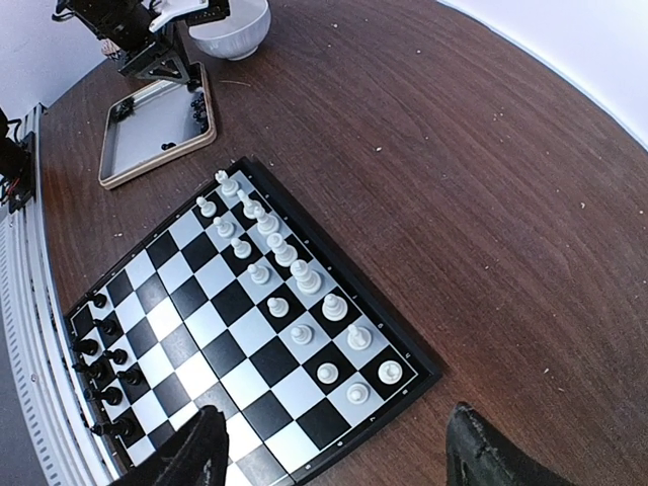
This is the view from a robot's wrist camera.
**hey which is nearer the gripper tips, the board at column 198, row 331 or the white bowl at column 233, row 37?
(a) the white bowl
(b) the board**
b

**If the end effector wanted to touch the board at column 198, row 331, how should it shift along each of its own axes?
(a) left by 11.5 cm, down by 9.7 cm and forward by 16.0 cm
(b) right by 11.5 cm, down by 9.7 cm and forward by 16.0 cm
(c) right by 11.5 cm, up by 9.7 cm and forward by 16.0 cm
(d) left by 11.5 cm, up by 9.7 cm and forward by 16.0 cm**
a

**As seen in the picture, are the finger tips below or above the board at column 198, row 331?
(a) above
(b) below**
b

